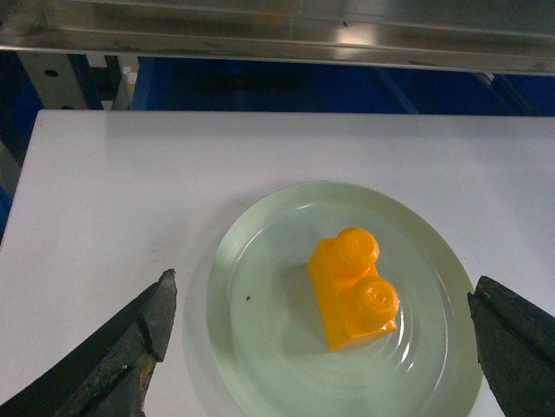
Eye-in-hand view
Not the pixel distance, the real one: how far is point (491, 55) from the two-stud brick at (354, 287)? 24.9 cm
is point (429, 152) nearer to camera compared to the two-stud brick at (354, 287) no
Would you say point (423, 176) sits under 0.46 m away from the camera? yes
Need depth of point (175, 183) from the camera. 28.7 cm
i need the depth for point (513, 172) 35.8 cm
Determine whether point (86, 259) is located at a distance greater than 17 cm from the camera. yes
